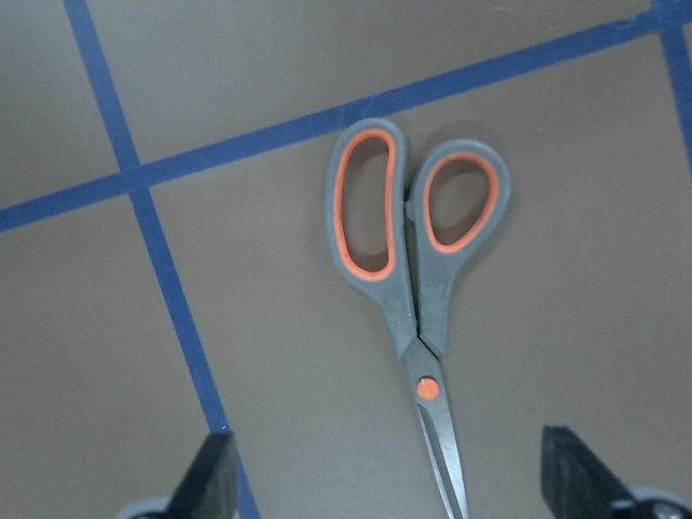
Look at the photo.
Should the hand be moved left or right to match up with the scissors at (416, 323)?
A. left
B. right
B
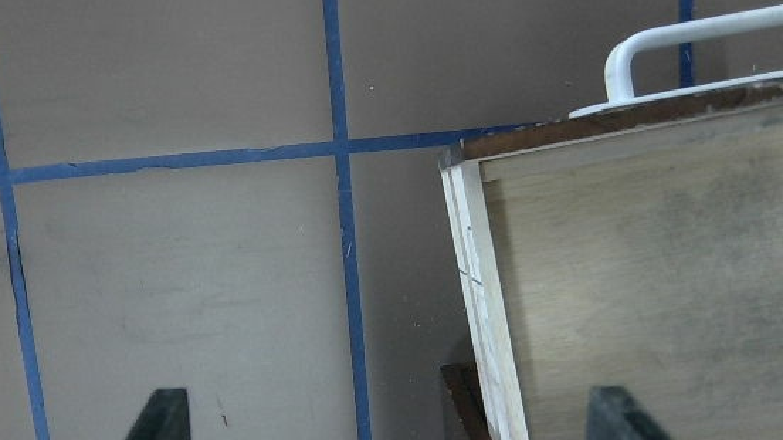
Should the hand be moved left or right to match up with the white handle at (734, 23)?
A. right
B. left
A
